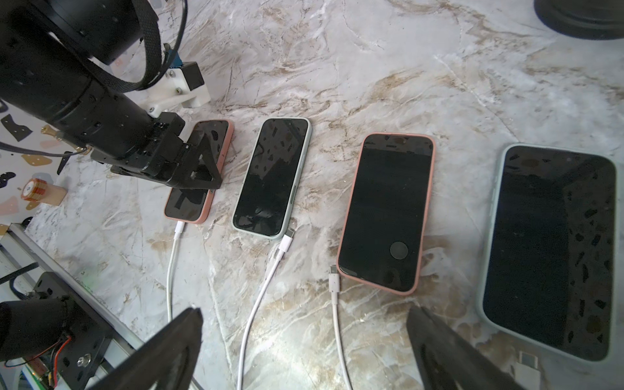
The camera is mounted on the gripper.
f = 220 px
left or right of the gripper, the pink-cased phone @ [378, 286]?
Right
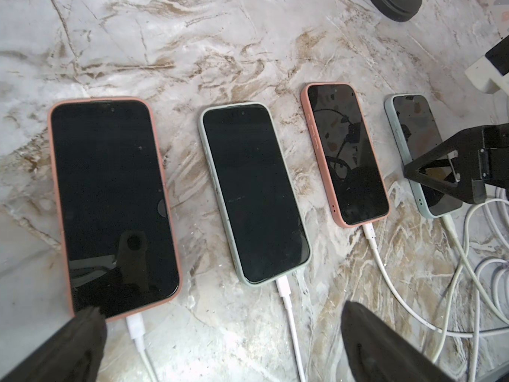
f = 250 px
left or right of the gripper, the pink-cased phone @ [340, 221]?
Right
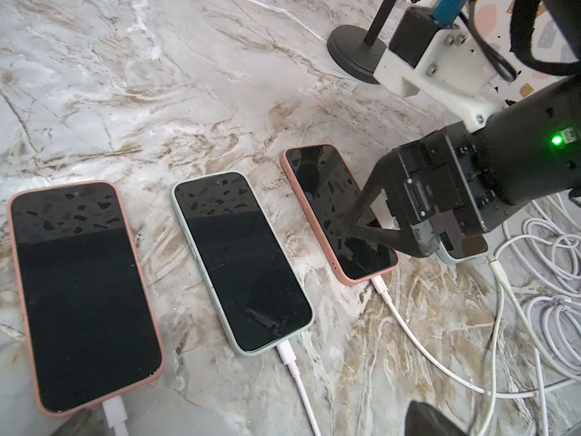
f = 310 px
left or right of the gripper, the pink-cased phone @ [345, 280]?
Right
